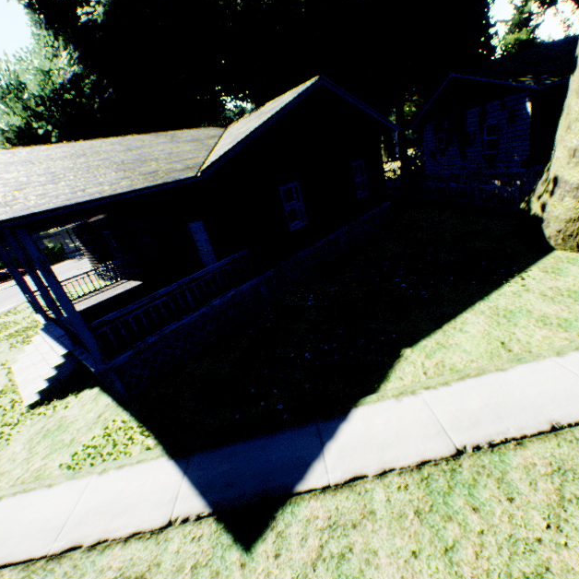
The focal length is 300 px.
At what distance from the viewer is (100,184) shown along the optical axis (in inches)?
257

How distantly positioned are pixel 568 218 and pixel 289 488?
9.56m

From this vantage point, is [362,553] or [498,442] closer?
[362,553]

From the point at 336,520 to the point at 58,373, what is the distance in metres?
8.64

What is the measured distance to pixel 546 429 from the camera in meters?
3.83

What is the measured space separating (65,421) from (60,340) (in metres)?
3.48

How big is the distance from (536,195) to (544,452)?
29.0ft

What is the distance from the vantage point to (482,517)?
10.4ft

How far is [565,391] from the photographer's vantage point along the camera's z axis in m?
4.24

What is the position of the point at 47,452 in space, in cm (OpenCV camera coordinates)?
(-506, 340, 619)

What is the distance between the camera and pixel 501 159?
52.3 feet

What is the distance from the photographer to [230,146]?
8287mm

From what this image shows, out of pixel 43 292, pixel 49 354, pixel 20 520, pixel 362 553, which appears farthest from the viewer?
pixel 49 354

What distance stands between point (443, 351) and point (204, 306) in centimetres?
616

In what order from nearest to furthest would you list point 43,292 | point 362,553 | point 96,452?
1. point 362,553
2. point 96,452
3. point 43,292

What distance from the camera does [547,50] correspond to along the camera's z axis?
51.9 feet

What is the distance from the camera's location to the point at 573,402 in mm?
4065

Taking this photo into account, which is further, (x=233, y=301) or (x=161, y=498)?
(x=233, y=301)

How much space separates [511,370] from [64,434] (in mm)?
9019

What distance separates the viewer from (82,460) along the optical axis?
5.69 m

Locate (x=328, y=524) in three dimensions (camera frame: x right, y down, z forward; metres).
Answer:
(0.47, 2.78, 3.49)

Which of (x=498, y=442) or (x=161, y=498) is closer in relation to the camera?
(x=498, y=442)

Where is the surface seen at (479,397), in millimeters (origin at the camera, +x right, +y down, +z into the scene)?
(2931, 1662, 4526)
